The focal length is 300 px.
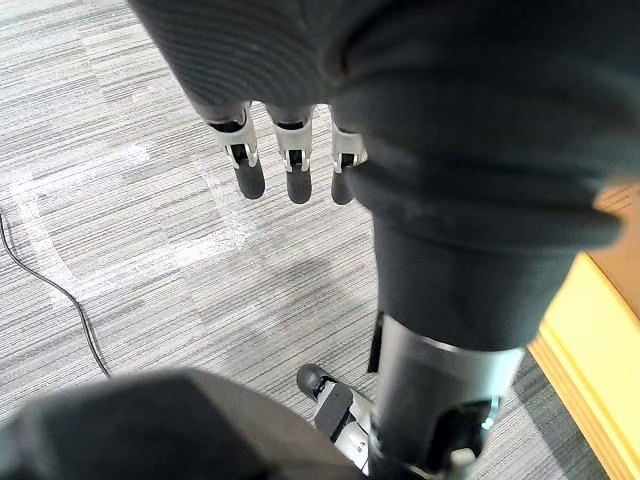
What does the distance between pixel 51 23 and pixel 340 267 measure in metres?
1.03

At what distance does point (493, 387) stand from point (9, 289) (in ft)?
2.67

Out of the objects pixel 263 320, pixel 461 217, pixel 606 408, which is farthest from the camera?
pixel 263 320

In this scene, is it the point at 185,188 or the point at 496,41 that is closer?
the point at 496,41

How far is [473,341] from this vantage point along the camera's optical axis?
109 mm

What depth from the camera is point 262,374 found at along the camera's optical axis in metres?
0.55

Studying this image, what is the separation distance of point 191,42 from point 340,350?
564mm

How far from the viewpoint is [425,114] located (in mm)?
83

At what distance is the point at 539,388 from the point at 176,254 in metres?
0.77

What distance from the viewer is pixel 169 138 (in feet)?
2.31

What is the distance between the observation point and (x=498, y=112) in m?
0.08

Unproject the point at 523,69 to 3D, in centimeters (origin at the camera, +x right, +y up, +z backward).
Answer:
(4.8, 4.4, -7.2)

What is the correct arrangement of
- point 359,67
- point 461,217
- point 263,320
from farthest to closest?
point 263,320, point 461,217, point 359,67

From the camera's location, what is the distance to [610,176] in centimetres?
8.1

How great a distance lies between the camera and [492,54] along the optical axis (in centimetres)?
7.2

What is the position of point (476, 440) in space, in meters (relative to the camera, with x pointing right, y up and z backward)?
(0.064, -0.082, -0.127)

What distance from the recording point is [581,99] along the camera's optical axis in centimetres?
7.2

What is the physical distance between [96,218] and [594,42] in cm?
78.5

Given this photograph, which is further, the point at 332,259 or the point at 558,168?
the point at 332,259

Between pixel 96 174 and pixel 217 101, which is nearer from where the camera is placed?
pixel 217 101

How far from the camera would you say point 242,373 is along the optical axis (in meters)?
0.55

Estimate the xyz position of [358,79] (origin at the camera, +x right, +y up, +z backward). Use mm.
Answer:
(7, 37, -65)

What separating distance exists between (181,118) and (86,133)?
214 millimetres
